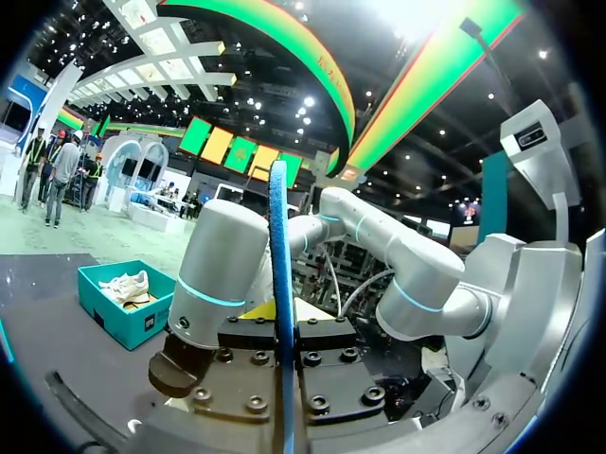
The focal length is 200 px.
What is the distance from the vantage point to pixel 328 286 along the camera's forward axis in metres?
2.386

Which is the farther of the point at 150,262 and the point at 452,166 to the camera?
the point at 452,166

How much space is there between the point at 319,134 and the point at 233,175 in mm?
3330

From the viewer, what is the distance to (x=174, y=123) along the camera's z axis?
6.510m

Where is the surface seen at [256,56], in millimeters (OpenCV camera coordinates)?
(-1012, -4325, 3644)

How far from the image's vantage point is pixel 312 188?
234.0 centimetres

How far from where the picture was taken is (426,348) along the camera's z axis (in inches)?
59.27

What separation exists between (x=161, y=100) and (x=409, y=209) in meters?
10.843

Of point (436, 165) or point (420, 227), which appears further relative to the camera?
point (436, 165)

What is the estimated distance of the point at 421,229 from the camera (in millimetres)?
2249

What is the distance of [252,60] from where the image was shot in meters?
3.790

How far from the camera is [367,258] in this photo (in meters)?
2.287

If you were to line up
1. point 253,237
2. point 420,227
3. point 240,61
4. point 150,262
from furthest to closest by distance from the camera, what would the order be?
point 240,61
point 150,262
point 420,227
point 253,237

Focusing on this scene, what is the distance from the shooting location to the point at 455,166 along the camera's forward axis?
4860 millimetres

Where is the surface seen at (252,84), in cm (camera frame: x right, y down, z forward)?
(-128.2, -416.9, 472.0)

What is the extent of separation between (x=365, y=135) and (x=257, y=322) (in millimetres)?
6075

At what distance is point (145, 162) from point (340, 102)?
19.272 feet

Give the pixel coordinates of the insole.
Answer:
(279, 284)
